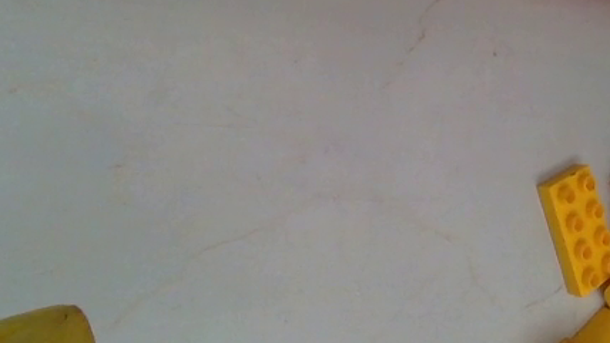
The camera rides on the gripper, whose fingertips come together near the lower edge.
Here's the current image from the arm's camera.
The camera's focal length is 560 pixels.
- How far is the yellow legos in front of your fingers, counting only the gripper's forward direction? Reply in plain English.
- That'd be 169 millimeters.
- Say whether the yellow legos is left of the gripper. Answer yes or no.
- no
